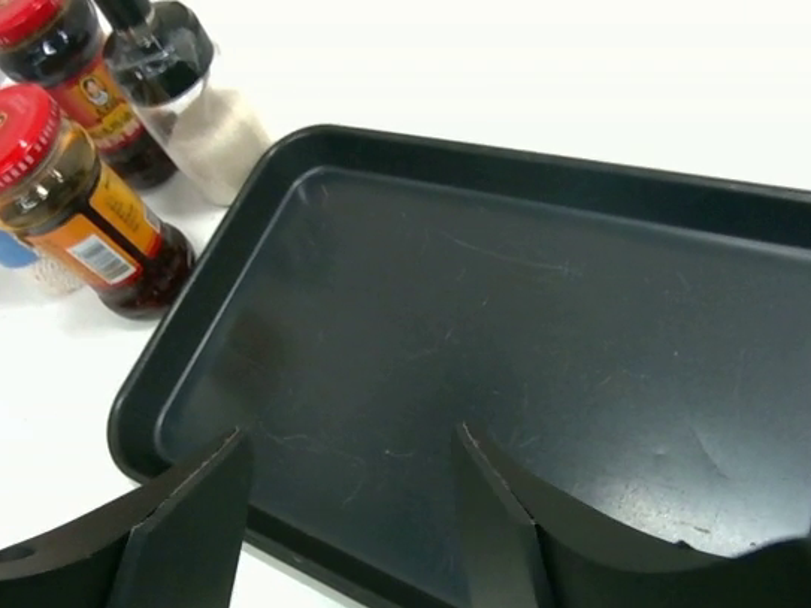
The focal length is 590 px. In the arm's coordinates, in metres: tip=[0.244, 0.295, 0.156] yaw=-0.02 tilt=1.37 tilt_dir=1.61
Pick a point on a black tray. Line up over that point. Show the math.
Black tray: at (634, 324)
Spot straight below the gripper: (453, 542)
Offset right in the picture ≈ 0.096 m
Offset up in the picture ≈ 0.094 m
Picture right, in the arm's axes = (cos(yaw), sin(yaw)) = (cos(-0.02), sin(-0.02)) = (1.000, -0.020)
Picture up, in the arm's axes = (-sin(yaw), cos(yaw)) = (0.020, 1.000)
Move = offset right × picture right + offset up × picture up = 0.096 × (1.000, -0.020) + 0.094 × (0.020, 1.000) = (0.098, 0.092) m
Target = tip + move = (0.244, 0.295) + (0.098, 0.092) = (0.342, 0.387) m
Distance to move = √(0.098² + 0.092²) = 0.134 m
Lined up already (within 0.02 m)? 0.134 ≥ 0.02, so no
